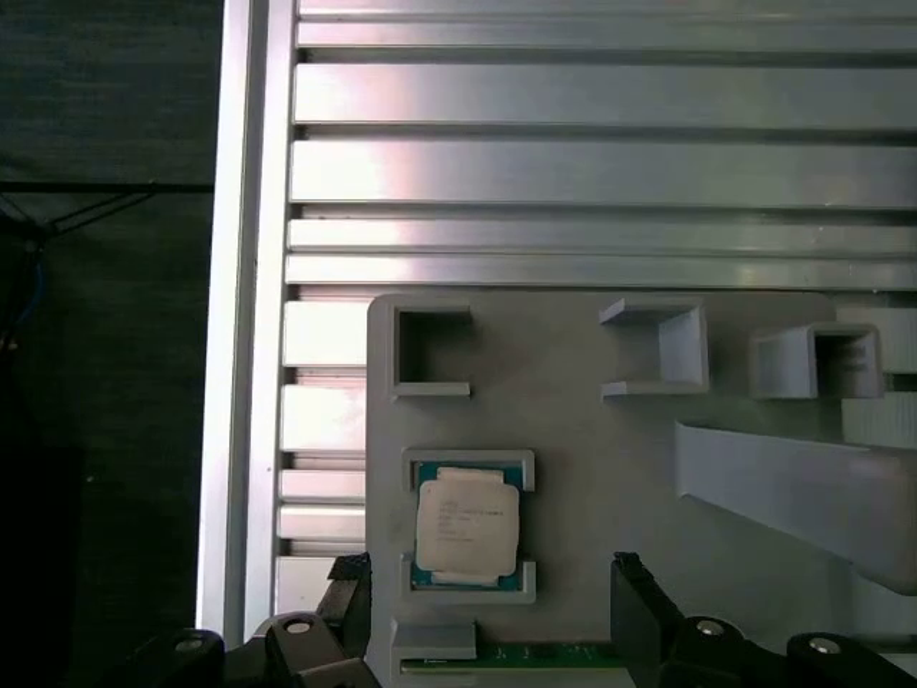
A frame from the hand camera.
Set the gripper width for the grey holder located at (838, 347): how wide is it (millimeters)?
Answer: Something like 28 mm.
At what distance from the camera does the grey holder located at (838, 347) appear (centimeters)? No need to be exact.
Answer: Its depth is about 24 cm.
